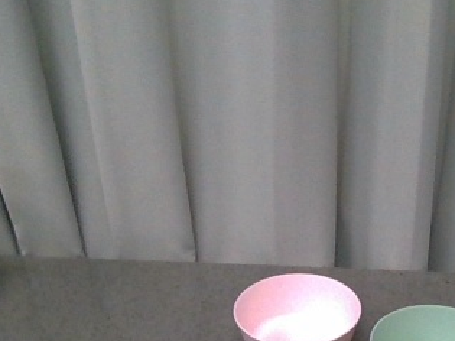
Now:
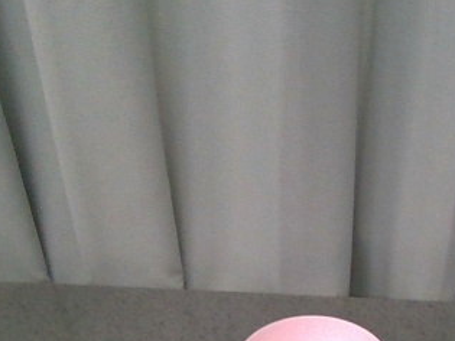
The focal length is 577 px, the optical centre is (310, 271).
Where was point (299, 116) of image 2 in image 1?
[289, 114]
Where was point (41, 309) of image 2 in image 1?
[78, 277]
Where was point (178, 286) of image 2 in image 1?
[191, 259]
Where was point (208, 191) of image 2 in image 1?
[216, 178]
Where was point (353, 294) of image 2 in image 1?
[337, 265]
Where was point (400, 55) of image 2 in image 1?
[370, 65]
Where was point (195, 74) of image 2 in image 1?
[206, 82]
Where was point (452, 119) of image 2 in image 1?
[412, 115]
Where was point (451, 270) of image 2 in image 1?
[419, 244]
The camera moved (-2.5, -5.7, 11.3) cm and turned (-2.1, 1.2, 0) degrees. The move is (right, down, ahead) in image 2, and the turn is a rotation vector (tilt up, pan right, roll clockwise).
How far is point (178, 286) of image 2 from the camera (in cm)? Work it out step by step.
Match in image 1: (191, 259)
Lens distortion: small
Corrected for the turn = (191, 259) rotated by (2.1, -1.2, 0) degrees = (178, 238)
Parallax in y = 238 - 286 = -48 px
Pixels from centre = 238 - 271 = -33 px
Depth = (focal length × move down - pixels from centre × move ahead) / parallax = (577 × (-5.7) - (-33) × 11.3) / (-48) = (-3288.9 - (-372.9)) / (-48) = -2916 / (-48) = 60.8 cm
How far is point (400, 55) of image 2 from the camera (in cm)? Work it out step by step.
Match in image 1: (370, 65)
Lens distortion: small
Corrected for the turn = (370, 65) rotated by (2.1, -1.2, 0) degrees = (359, 41)
Parallax in x = 359 - 400 = -41 px
Pixels from centre = 359 - 310 = 49 px
Depth = (focal length × move right - pixels from centre × move ahead) / parallax = (577 × (-2.5) - 49 × 11.3) / (-41) = (-1442.5 - 553.7) / (-41) = -1996.2 / (-41) = 48.7 cm
